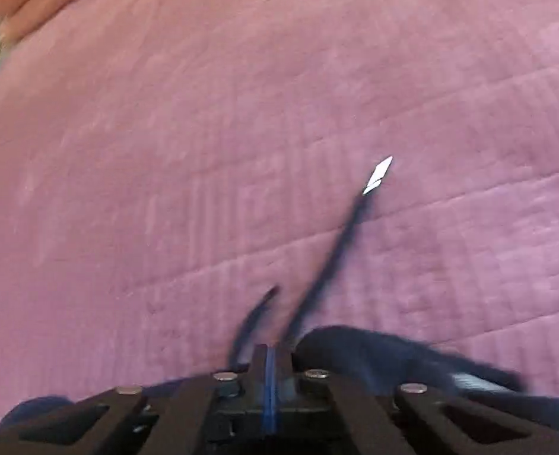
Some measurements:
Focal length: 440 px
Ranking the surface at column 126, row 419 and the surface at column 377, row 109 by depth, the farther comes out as the surface at column 377, row 109.
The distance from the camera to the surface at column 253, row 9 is 0.371 m.
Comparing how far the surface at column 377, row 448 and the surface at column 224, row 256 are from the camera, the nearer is the surface at column 377, row 448.
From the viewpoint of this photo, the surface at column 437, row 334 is 0.165 m away.
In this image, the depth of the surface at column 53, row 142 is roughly 0.416 m.
